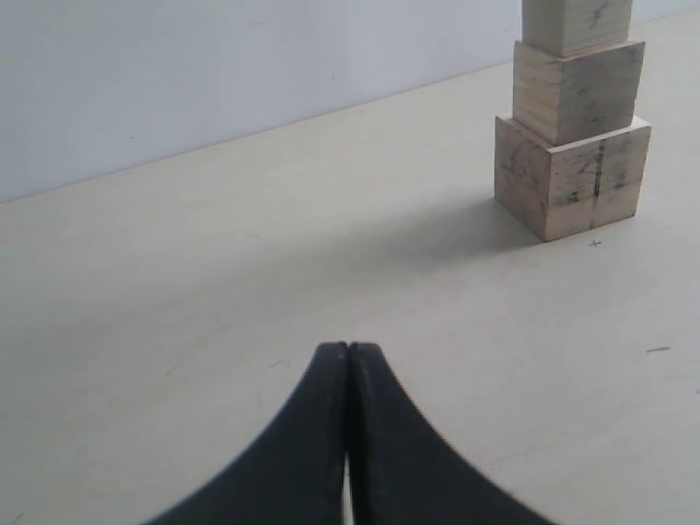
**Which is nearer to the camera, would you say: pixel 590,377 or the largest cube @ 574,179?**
pixel 590,377

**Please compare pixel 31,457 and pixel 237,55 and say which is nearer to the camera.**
pixel 31,457

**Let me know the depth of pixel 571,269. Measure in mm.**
approximately 390mm

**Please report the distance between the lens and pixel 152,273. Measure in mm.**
approximately 467mm

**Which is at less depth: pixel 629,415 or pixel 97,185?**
pixel 629,415

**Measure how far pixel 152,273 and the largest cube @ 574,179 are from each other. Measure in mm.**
approximately 349mm

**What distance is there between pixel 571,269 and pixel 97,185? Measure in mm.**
approximately 517mm

